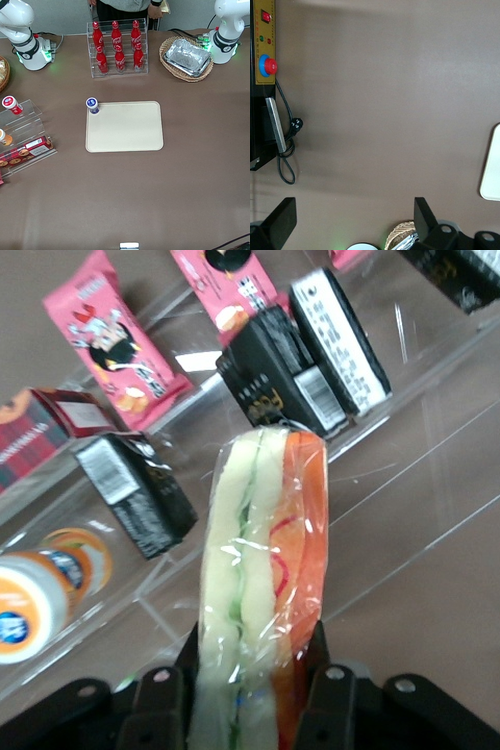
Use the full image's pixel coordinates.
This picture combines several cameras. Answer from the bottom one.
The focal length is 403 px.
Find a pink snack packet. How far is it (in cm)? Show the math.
Pixel: (110, 338)
Endpoints: (84, 363), (140, 326)
Span in pixels = √((140 − 84)² + (363 − 326)²) = 67 px
Real span ≈ 4.8 cm
Distance from the camera = focal length × real span / span in pixels = 403 × 4.8 / 67 = 28.9 cm
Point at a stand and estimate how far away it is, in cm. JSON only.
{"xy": [449, 458], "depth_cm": 36.0}
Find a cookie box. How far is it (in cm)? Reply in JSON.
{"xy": [12, 452], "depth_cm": 24.9}
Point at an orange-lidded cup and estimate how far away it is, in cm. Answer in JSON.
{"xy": [5, 609], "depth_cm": 20.4}
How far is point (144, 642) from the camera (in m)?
0.388
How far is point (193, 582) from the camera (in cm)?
37.4
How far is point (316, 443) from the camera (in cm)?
18.2
